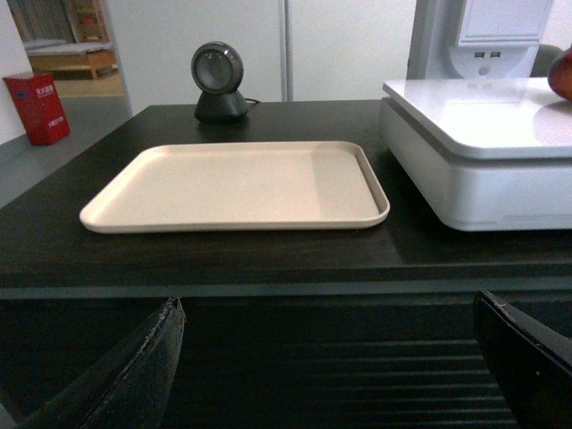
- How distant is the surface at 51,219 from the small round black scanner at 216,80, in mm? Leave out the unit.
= 391
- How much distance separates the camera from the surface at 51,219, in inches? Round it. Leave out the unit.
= 14
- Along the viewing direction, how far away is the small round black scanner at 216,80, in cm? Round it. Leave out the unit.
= 64
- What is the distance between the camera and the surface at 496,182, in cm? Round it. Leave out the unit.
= 28
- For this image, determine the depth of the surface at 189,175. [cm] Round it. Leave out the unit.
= 45
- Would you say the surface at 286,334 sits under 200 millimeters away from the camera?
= no
